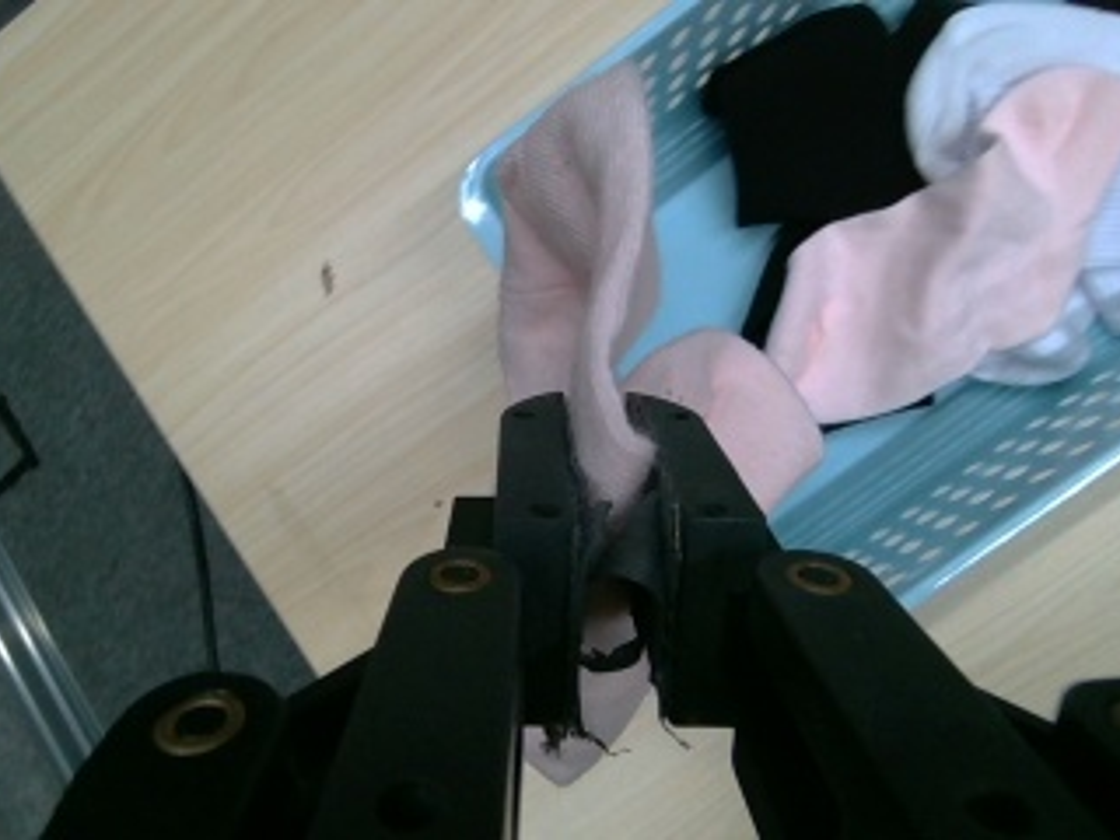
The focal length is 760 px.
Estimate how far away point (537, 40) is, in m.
0.36
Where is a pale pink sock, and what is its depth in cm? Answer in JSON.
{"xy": [929, 281], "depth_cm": 29.2}
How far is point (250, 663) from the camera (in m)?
1.00
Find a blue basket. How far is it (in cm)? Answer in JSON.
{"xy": [943, 477], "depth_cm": 31.2}
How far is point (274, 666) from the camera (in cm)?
100.0
